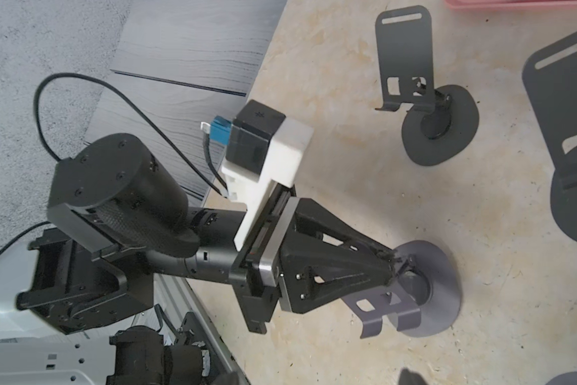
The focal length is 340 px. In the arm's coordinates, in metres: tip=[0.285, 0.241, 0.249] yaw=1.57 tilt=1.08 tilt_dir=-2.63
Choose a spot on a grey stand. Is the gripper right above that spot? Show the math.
Grey stand: at (440, 124)
Spot straight below the gripper: (538, 362)
Error right in the image ≈ -0.042 m
Error up in the image ≈ 0.205 m
Image right, in the arm's axes = (cos(yaw), sin(yaw)) = (cos(1.57), sin(1.57)) = (0.001, 1.000)
Image up, in the arm's axes = (-sin(yaw), cos(yaw)) = (-1.000, 0.001)
Move = error right · image right + error up · image up = -0.042 · (0.001, 1.000) + 0.205 · (-1.000, 0.001) = (-0.205, -0.042) m
Goal = tip + move = (0.285, 0.241) + (-0.205, -0.042) = (0.080, 0.199) m
Length of the move = √((-0.205)² + (-0.042)²) = 0.209 m
Lined up (within 0.02 m)? 0.209 ≥ 0.02, so no
